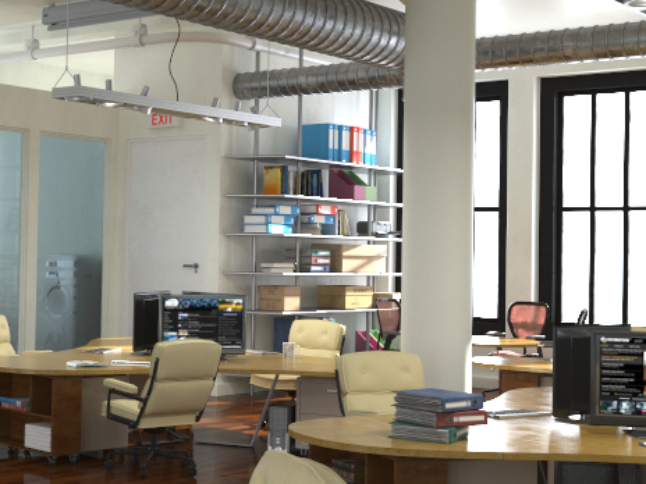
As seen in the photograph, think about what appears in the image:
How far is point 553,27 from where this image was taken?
15873 mm

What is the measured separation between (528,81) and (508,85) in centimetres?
25

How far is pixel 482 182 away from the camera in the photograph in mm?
22885

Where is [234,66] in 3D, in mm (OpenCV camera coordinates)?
(-1018, -2066, 14688)

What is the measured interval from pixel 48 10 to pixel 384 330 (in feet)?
19.0

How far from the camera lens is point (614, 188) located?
2261cm

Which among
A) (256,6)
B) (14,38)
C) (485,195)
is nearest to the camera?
(256,6)

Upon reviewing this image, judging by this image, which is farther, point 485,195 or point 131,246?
point 485,195

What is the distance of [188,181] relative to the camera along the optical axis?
1472 cm

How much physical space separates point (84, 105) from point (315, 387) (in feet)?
19.0

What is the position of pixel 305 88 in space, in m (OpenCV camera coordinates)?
(-0.20, -1.72, 14.21)

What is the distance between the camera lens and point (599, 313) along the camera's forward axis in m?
22.6

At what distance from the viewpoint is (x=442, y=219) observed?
988 centimetres

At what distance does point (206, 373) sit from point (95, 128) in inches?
251

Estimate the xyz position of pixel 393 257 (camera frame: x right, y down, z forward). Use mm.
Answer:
(901, 214, 17632)

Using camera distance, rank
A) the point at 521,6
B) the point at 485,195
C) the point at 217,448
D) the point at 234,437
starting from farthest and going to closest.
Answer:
the point at 485,195, the point at 521,6, the point at 234,437, the point at 217,448

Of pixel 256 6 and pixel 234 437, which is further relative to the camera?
pixel 234 437

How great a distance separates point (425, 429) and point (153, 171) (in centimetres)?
898

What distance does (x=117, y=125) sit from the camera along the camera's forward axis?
49.9 feet

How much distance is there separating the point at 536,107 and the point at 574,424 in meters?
9.59

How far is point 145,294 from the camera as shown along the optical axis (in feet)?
35.5

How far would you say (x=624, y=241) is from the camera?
16.3 metres
